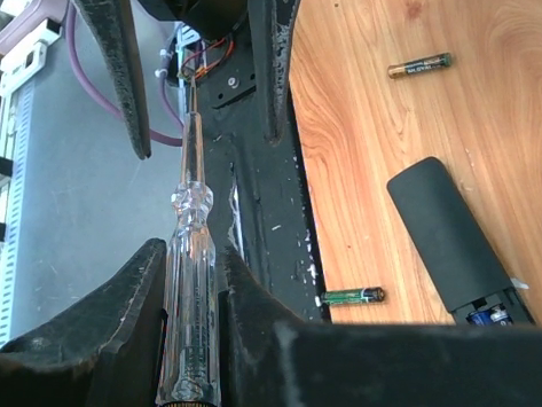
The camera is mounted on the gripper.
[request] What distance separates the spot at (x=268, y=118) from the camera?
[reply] I'd estimate 16.2cm.
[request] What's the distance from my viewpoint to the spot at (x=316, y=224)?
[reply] Depth: 38.6cm.
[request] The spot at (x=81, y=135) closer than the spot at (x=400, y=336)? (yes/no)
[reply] no
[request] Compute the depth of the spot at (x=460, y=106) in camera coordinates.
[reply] 34.5cm.
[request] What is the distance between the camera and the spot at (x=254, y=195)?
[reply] Roughly 43.2cm.
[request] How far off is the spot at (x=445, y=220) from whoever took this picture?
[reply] About 31.7cm.
